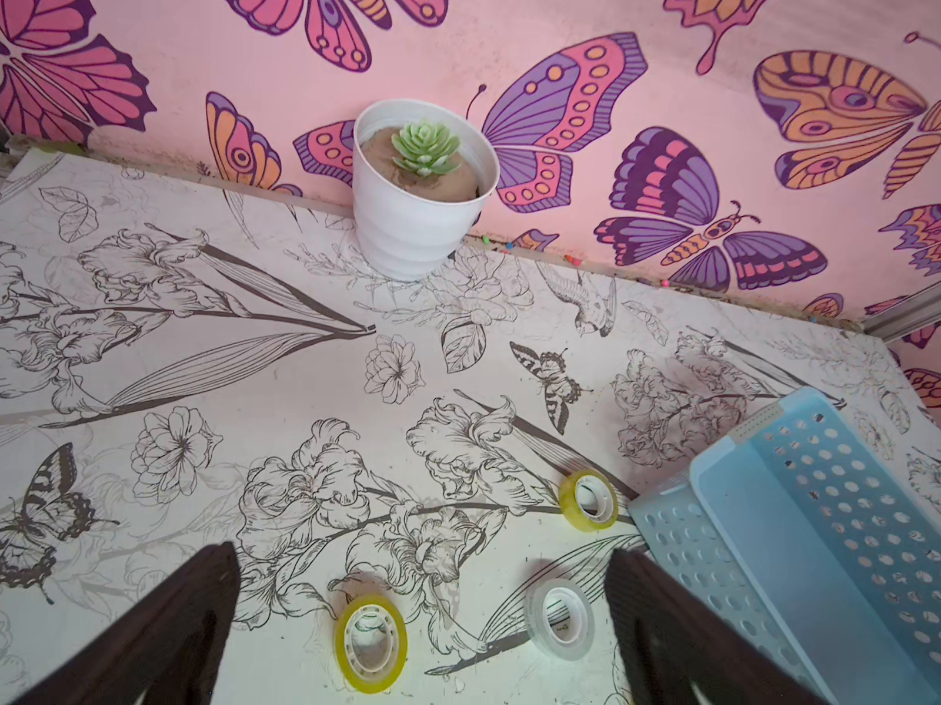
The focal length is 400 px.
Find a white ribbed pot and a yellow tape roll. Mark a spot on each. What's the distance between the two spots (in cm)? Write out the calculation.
White ribbed pot: at (409, 228), depth ≈ 33.2 cm
Yellow tape roll: at (586, 480), depth ≈ 34.6 cm
Difference across the image ≈ 25.4 cm
Depth difference = 34.6 - 33.2 = 1.4 cm
Straight-line distance = sqrt(difference across the image^2 + depth difference^2) = sqrt(25.4^2 + 1.4^2) = 25.4 cm
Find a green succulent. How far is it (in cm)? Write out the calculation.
Position in the image: (425, 143)
Edges: (397, 150), (458, 146)
Size in the image = sqrt((458 - 397)^2 + (150 - 146)^2) = 61 px
True size ≈ 5.2 cm
Distance = focal length * true size / size in the image = 400 * 5.2 / 61 = 34.1 cm
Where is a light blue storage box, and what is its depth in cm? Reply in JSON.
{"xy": [790, 532], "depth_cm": 38.2}
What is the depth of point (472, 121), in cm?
39.1
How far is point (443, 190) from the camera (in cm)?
34.9
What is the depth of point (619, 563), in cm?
9.1
